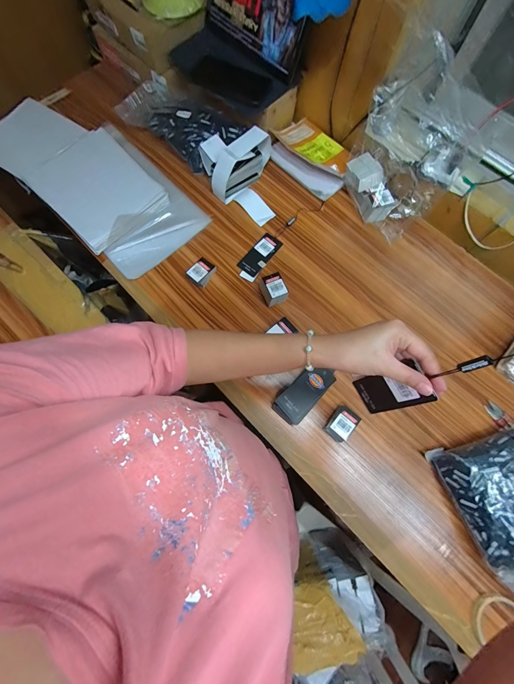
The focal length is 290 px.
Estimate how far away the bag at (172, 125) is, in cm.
69.7
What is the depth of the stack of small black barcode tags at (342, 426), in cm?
52.9
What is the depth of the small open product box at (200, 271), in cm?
61.3
